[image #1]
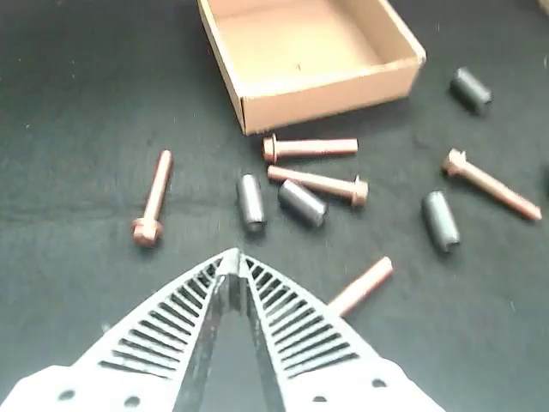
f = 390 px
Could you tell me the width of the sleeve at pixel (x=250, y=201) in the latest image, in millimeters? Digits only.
15
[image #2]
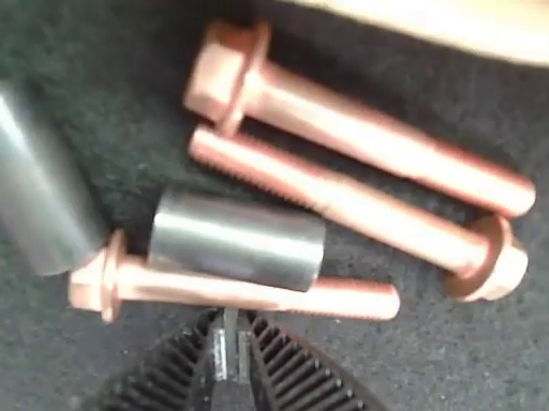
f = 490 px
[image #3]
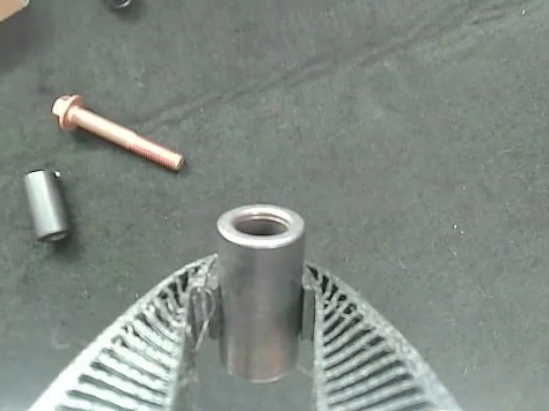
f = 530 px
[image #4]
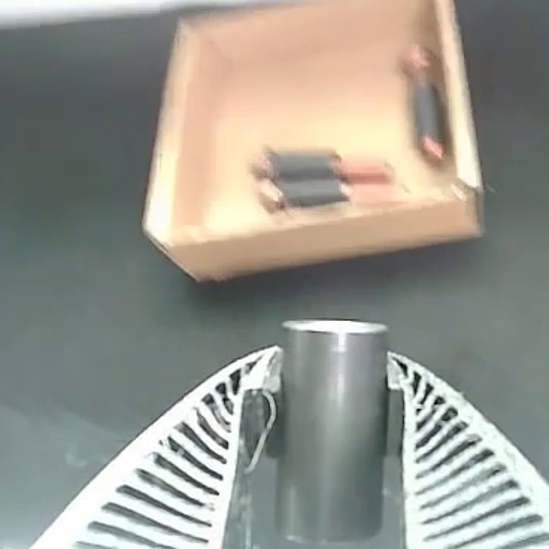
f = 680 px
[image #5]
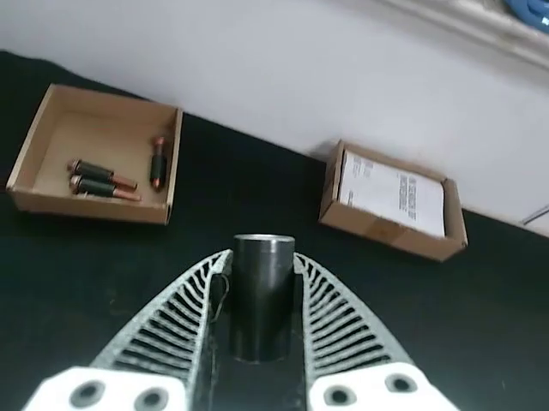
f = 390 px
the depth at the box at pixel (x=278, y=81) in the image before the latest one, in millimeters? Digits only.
434
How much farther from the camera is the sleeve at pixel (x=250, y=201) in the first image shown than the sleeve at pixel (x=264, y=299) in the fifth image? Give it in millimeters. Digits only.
144
